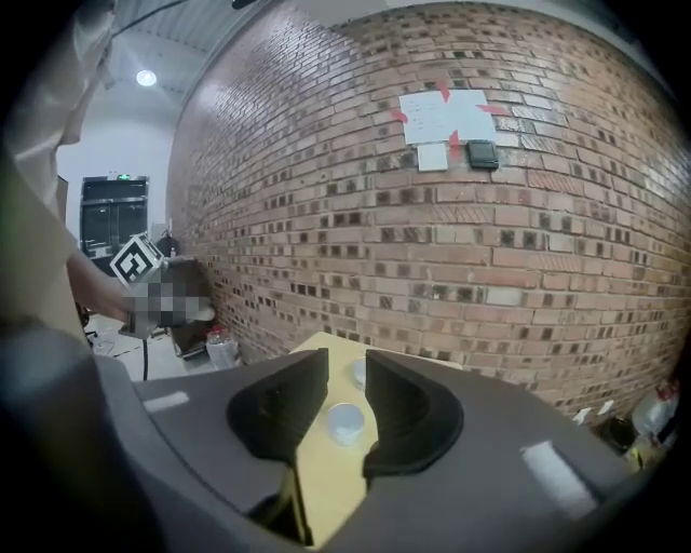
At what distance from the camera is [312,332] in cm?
77.0

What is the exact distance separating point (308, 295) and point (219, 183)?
1.200 m

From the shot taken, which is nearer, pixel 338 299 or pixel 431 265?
pixel 431 265

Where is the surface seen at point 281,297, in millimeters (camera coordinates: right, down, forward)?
(-345, 149, 836)

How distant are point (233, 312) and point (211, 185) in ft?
3.769

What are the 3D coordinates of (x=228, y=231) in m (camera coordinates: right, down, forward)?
(-0.852, -0.276, 1.026)

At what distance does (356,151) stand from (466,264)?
1.747ft

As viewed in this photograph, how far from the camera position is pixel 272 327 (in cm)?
93.2

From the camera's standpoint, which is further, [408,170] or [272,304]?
[272,304]

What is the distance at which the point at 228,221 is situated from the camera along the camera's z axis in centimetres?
101.0

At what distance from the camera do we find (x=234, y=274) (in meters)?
1.060

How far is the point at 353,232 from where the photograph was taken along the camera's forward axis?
1.916ft

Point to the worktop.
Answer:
(324,486)

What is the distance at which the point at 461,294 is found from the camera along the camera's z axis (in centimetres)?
44.8

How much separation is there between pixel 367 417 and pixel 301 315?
1.826ft

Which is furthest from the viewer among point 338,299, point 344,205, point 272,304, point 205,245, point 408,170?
point 205,245

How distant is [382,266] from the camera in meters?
0.555

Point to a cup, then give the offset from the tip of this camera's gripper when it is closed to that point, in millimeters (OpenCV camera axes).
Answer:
[347,421], offset (10, 258, 156)

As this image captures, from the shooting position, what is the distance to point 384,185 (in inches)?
19.69
